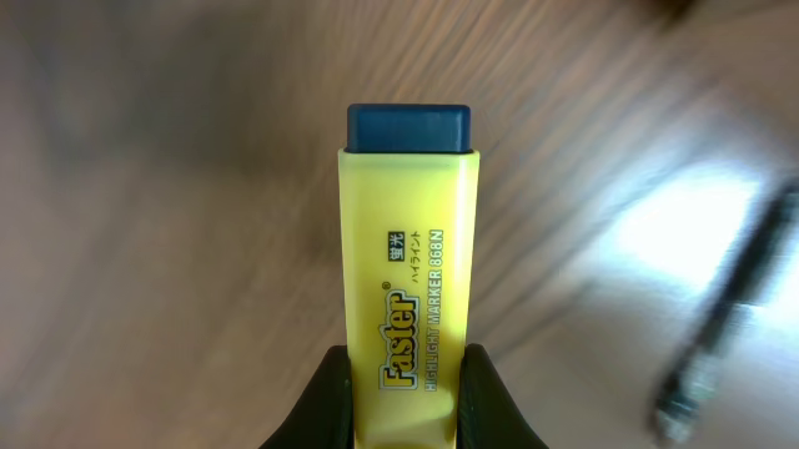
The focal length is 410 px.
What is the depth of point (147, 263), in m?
0.22
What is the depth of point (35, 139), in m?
0.20
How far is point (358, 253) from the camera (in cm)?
7.4
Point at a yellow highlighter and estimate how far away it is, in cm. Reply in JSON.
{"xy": [408, 161], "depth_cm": 6.8}
